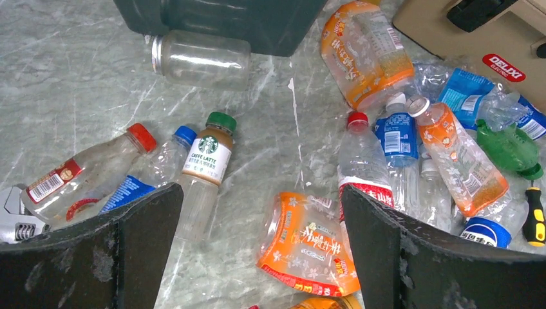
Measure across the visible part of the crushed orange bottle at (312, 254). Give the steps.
Physical size ≈ 10.9 cm
Edges: (304, 291), (325, 205)
Size in pixels = sqrt((325 - 304)^2 + (291 - 205)^2) = 89 px
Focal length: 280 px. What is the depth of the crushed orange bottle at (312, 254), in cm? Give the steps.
Depth = focal length * physical size / size in pixels = 280 * 10.9 / 89 = 34.3 cm
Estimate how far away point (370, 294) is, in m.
0.11
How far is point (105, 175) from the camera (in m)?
0.34
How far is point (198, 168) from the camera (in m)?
0.34
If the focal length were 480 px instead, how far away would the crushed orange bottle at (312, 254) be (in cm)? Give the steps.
Depth = focal length * physical size / size in pixels = 480 * 10.9 / 89 = 58.8 cm
